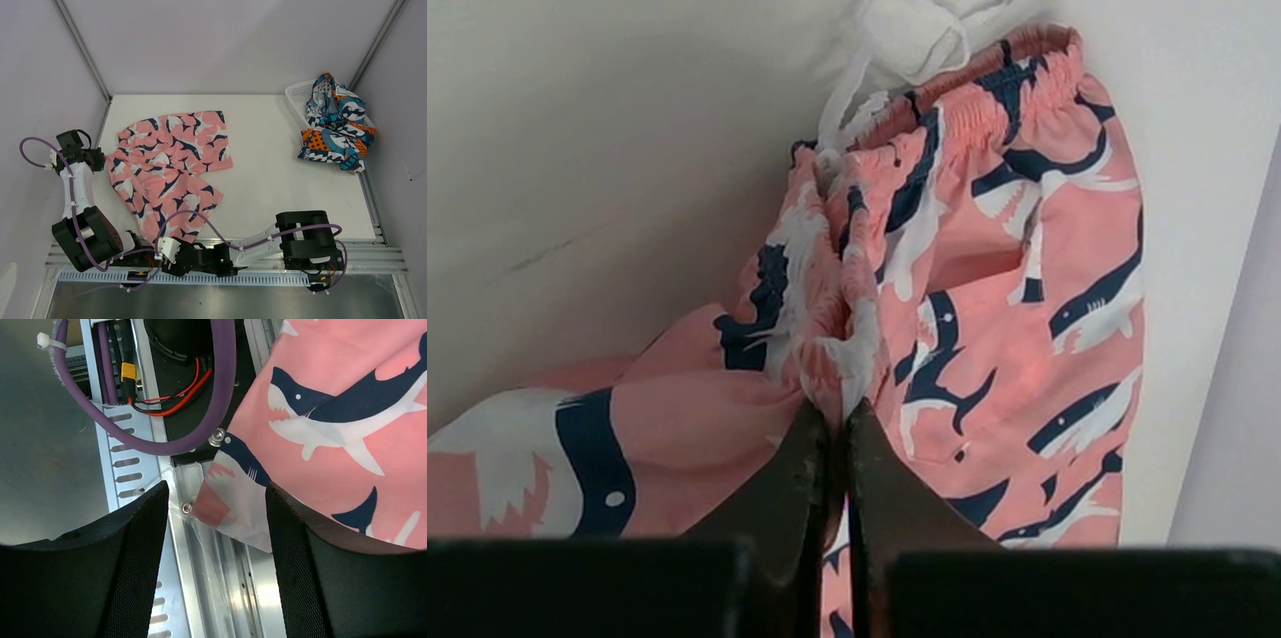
Question: Depth of the surface at <855, 523> from the viewer? [mm] No need to be exact. Just the number.
Answer: 86

Question: The surface at <959, 135> is how far from the camera? [mm] No need to be exact. Just the number.
Answer: 295

Question: Give me the depth of the pink fabric at <1026, 298>. [mm] No need to be exact. Just the number.
Answer: 359

Question: How far from the camera would you say the surface at <1249, 170> is? [mm] No need to be exact. Just the number.
Answer: 517

Question: Taking 130 millimetres as the threshold, is the surface at <567, 443> beyond it from the camera?
Answer: yes

Question: What's the z-distance of the surface at <431, 21> from the camera? [mm] No need to be exact. Just the number.
Answer: 201

Question: Say whether the surface at <871, 529> is located less than 48 millimetres from the camera that shot this.
Answer: no

